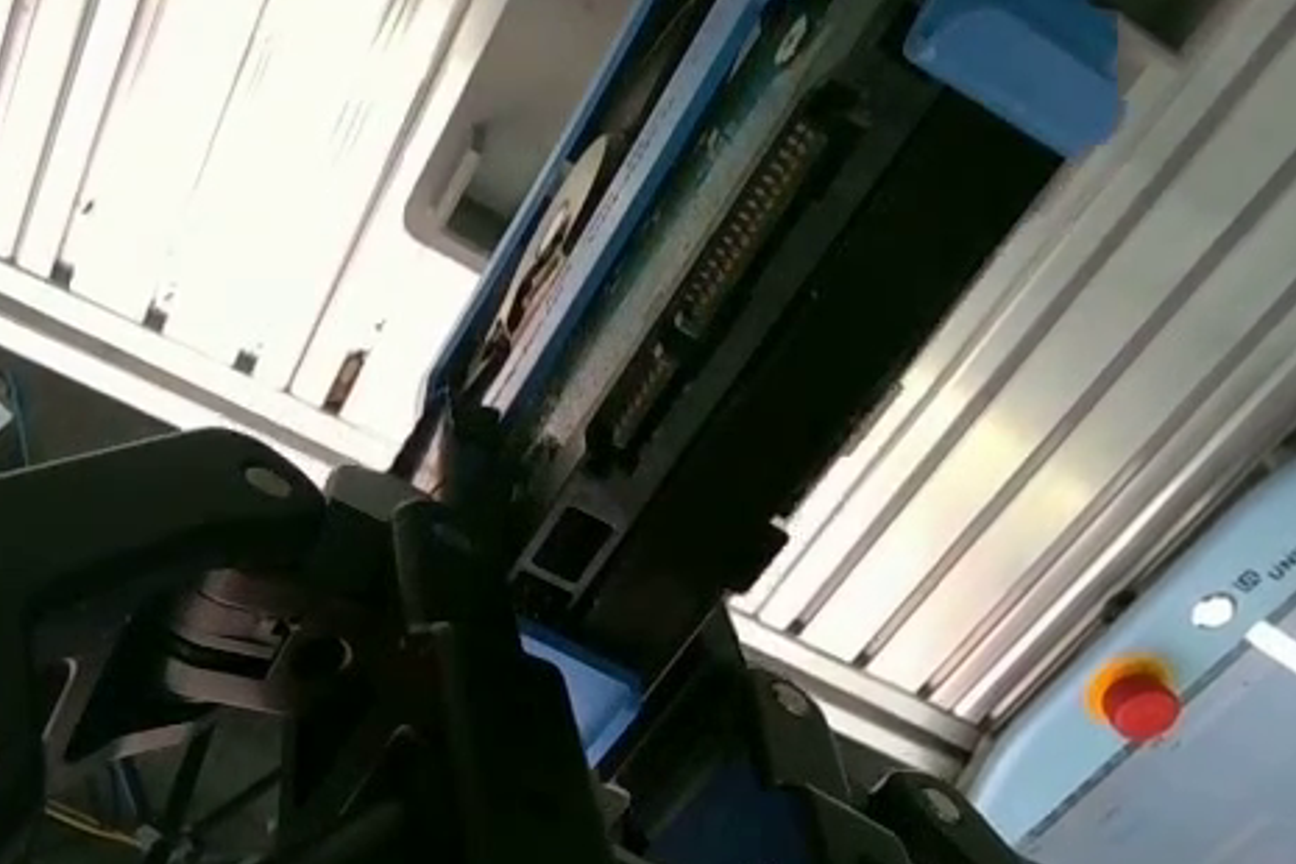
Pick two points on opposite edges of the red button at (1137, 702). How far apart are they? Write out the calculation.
Actual size ≈ 3.1 cm
Opposite edges: (1116, 681), (1167, 732)
Apparent size = √((1167 − 1116)² + (732 − 681)²) = 72 px
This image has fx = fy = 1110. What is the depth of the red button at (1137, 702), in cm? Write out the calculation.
Depth = focal length × actual size / apparent size = 1110 × 3.1 / 72 = 47.8 cm
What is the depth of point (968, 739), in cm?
56.0
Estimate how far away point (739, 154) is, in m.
0.11
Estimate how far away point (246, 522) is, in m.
0.10
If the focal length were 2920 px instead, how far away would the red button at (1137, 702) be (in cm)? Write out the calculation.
Depth = focal length × actual size / apparent size = 2920 × 3.1 / 72 = 125.7 cm
